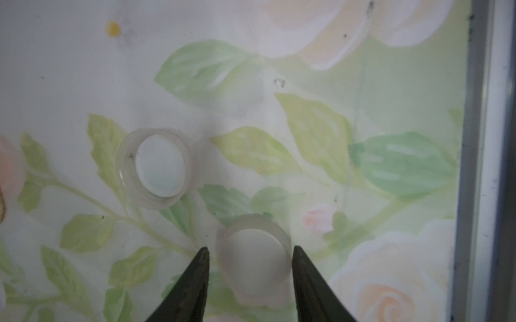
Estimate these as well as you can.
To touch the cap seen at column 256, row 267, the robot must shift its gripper 0.2cm right, 0.3cm down and 0.3cm back.
